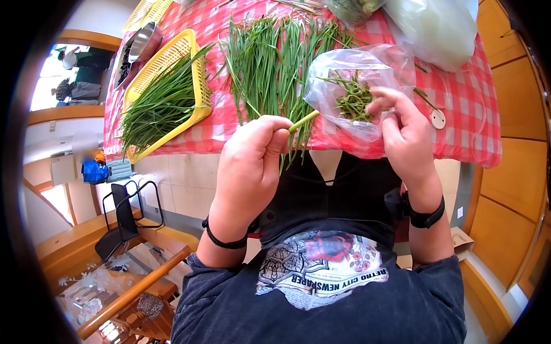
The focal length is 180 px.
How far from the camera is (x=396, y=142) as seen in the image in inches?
7.71

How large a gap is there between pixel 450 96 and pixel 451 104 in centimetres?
1.8

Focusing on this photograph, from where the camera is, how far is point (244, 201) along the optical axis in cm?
17.9

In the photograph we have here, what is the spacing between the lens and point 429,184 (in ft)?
0.619

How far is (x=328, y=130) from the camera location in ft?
0.994

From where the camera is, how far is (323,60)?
237 millimetres

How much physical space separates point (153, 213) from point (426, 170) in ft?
7.239

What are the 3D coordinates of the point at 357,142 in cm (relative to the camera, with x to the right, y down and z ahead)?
(11.4, -5.1, 29.9)

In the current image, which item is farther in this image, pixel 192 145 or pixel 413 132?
pixel 192 145

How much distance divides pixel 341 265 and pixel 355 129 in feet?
0.799

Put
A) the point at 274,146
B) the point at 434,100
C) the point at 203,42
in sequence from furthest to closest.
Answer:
the point at 203,42
the point at 434,100
the point at 274,146

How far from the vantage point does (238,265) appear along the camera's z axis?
0.296 meters

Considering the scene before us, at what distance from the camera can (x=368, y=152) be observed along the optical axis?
301mm

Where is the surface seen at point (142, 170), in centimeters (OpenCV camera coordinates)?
(-166.8, -1.1, 142.3)

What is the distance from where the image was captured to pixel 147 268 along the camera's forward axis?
1804 millimetres

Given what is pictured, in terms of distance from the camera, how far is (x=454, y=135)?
25.0 cm

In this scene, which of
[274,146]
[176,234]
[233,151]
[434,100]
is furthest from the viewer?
[176,234]

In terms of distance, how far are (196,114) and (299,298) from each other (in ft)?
1.132

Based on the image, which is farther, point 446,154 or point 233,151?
point 446,154

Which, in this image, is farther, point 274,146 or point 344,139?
point 344,139

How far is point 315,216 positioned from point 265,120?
0.976 feet

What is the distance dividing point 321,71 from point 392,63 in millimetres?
147

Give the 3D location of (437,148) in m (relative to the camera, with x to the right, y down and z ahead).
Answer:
(0.293, -0.047, 0.267)
